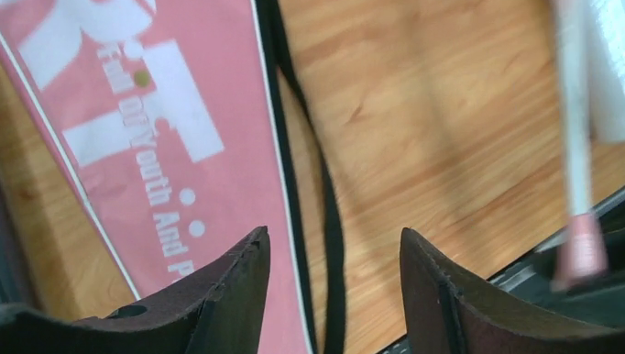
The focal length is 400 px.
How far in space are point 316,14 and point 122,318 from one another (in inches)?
12.60

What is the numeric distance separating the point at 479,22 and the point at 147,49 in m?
0.299

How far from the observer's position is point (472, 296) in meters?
0.082

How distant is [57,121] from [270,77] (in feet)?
0.497

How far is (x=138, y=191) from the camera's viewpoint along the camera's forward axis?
29.2cm

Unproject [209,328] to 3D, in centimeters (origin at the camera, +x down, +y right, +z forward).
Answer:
(2.8, -1.9, 7.5)

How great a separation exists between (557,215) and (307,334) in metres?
0.293

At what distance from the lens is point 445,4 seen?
0.369 meters

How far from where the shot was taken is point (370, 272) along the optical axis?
0.356 metres

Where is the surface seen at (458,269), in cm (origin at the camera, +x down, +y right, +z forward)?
(2.4, 3.8, 10.0)

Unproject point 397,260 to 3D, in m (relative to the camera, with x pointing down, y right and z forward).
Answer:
(0.078, 0.079, 0.361)

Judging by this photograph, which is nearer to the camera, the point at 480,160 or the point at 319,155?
the point at 319,155

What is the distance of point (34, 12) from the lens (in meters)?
0.277

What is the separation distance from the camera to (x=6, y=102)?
293 mm

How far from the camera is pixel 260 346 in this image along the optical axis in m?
0.304

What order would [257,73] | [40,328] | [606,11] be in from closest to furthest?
[40,328], [257,73], [606,11]

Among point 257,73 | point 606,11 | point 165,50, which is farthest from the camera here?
point 606,11

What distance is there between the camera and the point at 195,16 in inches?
11.42

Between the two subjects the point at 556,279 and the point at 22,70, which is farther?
the point at 22,70

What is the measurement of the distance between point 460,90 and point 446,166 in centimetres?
7.5

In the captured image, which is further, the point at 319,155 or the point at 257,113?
the point at 319,155

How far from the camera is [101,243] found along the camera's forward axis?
0.307m

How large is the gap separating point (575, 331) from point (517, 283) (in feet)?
1.256
